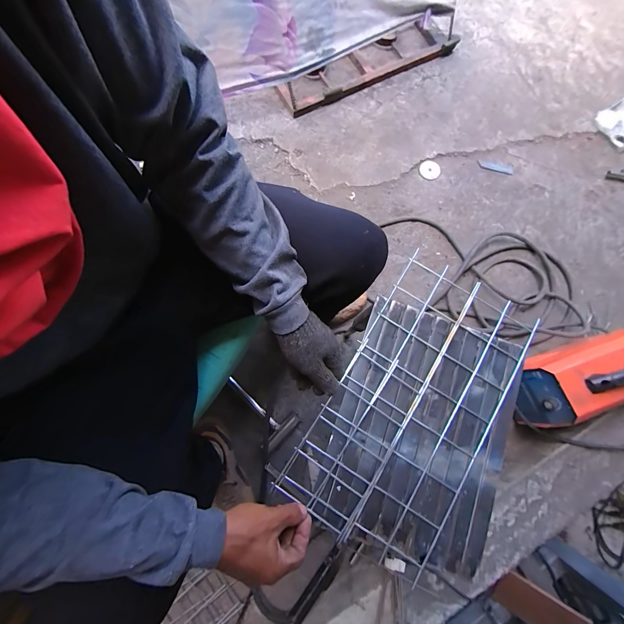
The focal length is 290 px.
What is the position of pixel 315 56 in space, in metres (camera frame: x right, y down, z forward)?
(0.009, -0.786, 0.880)

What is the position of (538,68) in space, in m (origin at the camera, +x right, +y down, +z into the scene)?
(0.845, -0.910, 1.070)

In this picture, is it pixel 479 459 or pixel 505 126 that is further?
pixel 505 126

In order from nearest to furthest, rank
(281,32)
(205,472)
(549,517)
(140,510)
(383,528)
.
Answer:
(140,510), (383,528), (205,472), (549,517), (281,32)

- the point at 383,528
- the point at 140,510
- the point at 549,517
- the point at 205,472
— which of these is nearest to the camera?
the point at 140,510

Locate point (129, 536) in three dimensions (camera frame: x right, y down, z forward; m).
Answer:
(-0.169, 0.208, 0.266)

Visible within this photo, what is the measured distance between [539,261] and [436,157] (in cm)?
47.3

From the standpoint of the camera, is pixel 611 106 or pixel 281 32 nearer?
pixel 281 32

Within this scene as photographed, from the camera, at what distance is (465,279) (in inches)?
34.88

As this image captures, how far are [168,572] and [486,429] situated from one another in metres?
0.43

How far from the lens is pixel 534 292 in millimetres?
875

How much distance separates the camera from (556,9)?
113.9cm

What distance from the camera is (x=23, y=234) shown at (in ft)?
0.50

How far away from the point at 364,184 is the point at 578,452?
3.082 feet

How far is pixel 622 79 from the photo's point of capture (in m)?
1.05

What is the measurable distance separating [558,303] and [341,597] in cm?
98.1

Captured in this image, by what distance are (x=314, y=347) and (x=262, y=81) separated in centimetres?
91.2

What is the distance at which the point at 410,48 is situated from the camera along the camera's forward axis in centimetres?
105.7

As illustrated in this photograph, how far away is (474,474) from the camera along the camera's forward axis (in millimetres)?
422

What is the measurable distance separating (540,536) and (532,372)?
14.93 inches

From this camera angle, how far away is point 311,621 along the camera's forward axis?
25.17 inches

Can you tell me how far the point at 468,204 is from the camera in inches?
37.09

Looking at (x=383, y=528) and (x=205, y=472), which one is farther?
(x=205, y=472)
